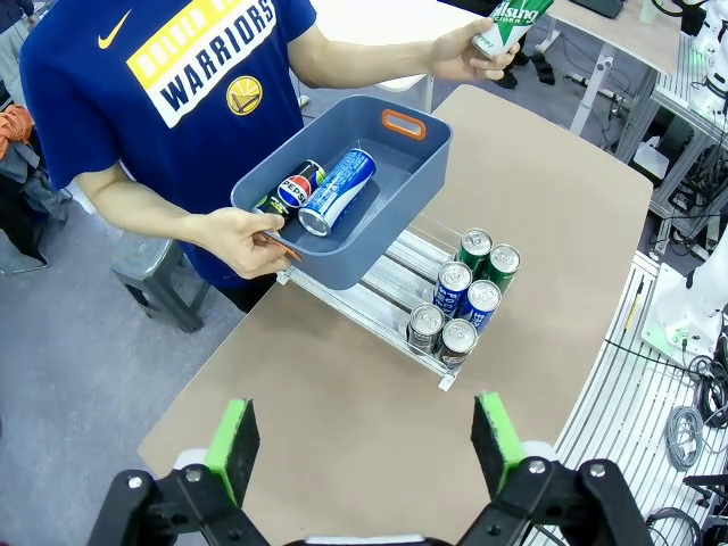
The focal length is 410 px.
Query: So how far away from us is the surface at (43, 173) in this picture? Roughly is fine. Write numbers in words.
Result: One hundred seventy-seven centimetres.
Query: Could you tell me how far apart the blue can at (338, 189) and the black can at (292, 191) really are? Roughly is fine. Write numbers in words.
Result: Six centimetres.
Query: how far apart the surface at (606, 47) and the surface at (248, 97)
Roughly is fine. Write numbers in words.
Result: One hundred fifty-three centimetres.
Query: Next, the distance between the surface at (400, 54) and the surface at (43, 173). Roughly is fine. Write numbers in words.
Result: Two hundred twenty-four centimetres.
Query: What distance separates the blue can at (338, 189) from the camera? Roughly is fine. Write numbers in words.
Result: Fifty-three centimetres.
